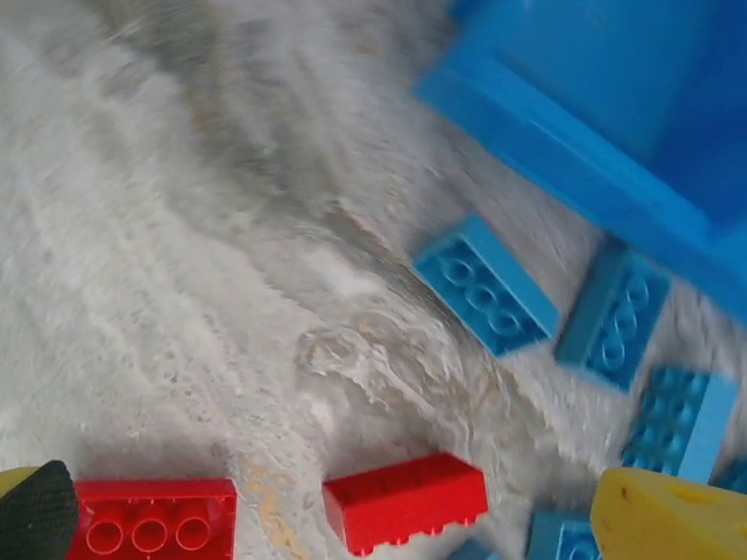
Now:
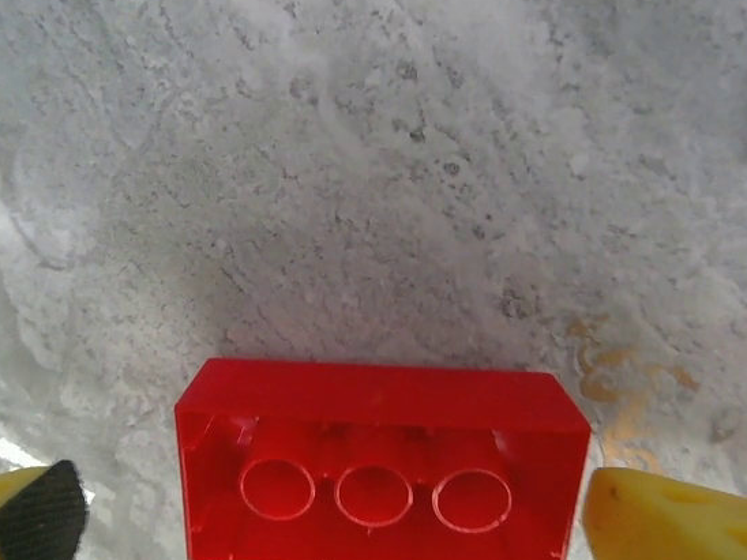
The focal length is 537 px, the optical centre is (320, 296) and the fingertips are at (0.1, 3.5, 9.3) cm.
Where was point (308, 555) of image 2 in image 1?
out of view
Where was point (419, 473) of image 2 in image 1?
[170, 524]
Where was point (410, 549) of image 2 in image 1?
out of view
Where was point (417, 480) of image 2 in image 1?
[169, 527]
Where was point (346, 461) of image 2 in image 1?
[138, 520]
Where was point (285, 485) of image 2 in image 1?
[108, 537]
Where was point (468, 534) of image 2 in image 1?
[191, 551]
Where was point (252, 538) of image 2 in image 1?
out of view
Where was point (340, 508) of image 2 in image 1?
[134, 544]
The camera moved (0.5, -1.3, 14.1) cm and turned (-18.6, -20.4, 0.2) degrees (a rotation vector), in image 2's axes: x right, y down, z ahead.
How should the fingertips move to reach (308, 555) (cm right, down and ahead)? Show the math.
Match in image 1: out of view, so can't triangulate
Estimated depth ≈ 9.3 cm
Right of the camera = (x − centre x) × depth / focal length = (308 − 320) × 9.3 / 537 = -0.2 cm
Down from the camera = (y − centre y) × depth / focal length = (555 − 296) × 9.3 / 537 = 4.5 cm
Offset = (right, down, depth) − fingertips = (-0.2, 4.5, 9.3) − (0.1, 3.5, 9.3) = (-0.3, 1.0, 0.0) cm
Would closing now pinch that exact spot? yes
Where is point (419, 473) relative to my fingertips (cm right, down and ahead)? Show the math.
Match in image 1: (170, 524)
Lens distortion: small
Without the rotation = (170, 524) rotated by (18.6, 20.4, -0.2) degrees = (371, 332)
Shift in y = 332 − 473 = -141 px
Pixels from centre = 332 − 296 = 36 px
Depth = (focal length × move down − pixels from centre × move ahead) / shift = (537 × (-1.3) − 36 × 14.1) / (-141) = (-698.1 − 507.6) / (-141) = -1205.7 / (-141) = 8.6 cm
Right of the camera = (x − centre x) × depth / focal length = (419 − 320) × 8.6 / 537 = 1.6 cm
Down from the camera = (y − centre y) × depth / focal length = (473 − 296) × 8.6 / 537 = 2.8 cm
Offset = (right, down, depth) − fingertips = (1.6, 2.8, 8.6) − (0.1, 3.5, 9.3) = (1.5, -0.7, -0.7) cm
Would closing now pinch that exact spot? yes
